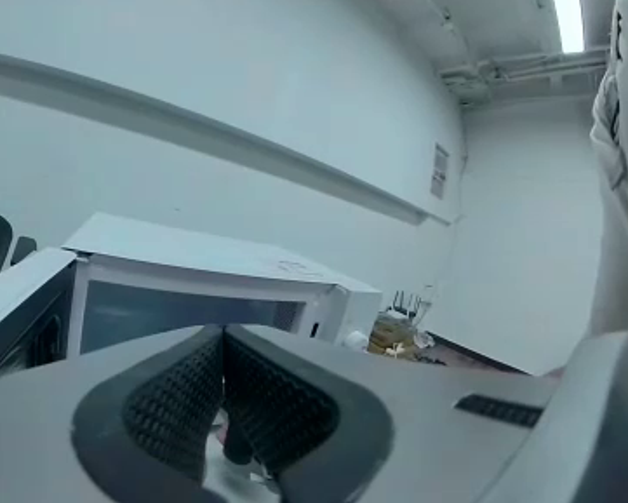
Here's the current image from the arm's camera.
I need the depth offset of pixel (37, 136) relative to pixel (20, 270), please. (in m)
0.54
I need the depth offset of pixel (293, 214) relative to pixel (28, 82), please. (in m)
1.23
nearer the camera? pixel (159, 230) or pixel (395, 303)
pixel (159, 230)
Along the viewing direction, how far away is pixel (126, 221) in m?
0.38
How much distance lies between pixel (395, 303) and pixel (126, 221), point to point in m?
2.90
